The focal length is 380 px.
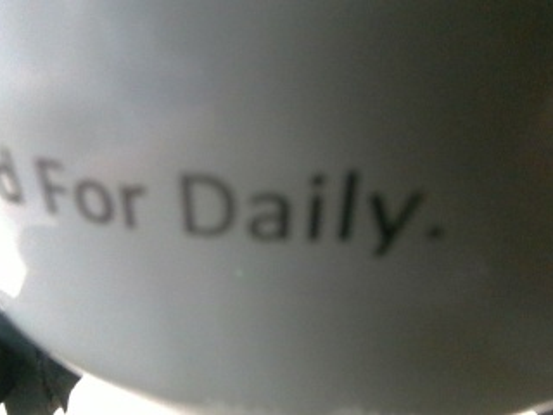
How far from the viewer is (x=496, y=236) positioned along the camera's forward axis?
0.153ft

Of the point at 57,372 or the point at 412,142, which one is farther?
the point at 57,372

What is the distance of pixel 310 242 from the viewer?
0.04 m

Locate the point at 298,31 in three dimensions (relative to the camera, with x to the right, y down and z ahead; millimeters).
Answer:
(2, -17, 37)

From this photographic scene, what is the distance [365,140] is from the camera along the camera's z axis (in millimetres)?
41

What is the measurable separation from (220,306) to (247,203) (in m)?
0.01

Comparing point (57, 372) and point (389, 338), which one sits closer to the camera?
point (389, 338)

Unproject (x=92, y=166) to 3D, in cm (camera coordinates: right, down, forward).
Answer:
(-2.2, -0.5, 4.4)

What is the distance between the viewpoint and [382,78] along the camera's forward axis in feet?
0.13

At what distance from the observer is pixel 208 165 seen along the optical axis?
0.04 m

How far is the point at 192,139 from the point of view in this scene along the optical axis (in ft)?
0.14

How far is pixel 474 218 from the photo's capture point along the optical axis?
45mm

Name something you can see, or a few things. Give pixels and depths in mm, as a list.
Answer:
- cup (246, 199): 43 mm

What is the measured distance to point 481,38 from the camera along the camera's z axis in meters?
0.04

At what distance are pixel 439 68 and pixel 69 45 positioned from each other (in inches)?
1.54

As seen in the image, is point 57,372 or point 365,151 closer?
point 365,151

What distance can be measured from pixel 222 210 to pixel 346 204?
14 mm
